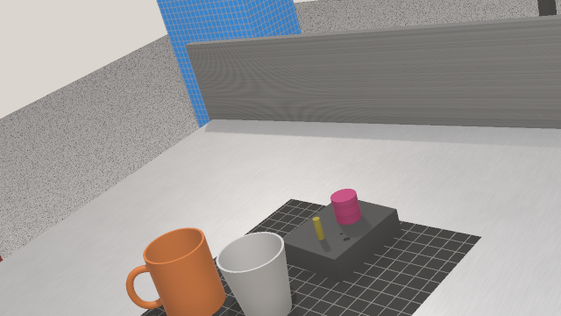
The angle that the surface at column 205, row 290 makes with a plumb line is 0°.
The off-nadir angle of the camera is 67°.
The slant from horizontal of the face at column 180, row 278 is 90°.
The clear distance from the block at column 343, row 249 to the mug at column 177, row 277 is 0.096 m.
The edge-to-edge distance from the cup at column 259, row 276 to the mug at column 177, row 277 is 0.029 m.
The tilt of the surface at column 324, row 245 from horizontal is 0°.
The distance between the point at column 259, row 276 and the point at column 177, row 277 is 0.122 m.
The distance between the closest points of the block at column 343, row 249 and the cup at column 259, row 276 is 0.050 m.
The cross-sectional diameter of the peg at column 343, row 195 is 0.037 m.
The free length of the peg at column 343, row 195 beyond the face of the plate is 0.037 m.
